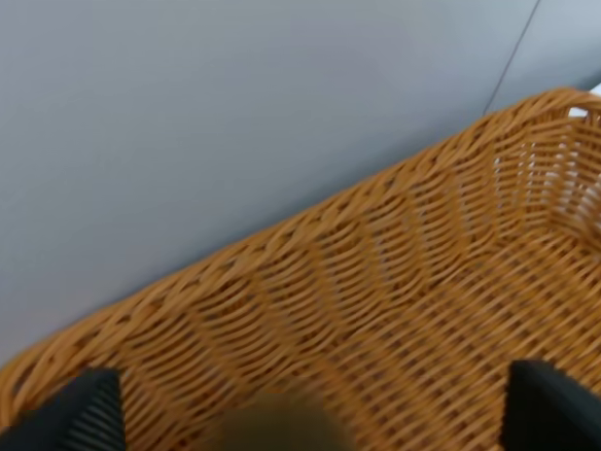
Input: Find the distance between the point at (212, 122) and the camera.
Output: About 26.4 centimetres.
Input: What's the camera's distance to the point at (421, 99)?
Output: 34.7 centimetres.
Input: which is deeper the point at (423, 51) or the point at (476, 88)
Output: The more distant is the point at (476, 88).
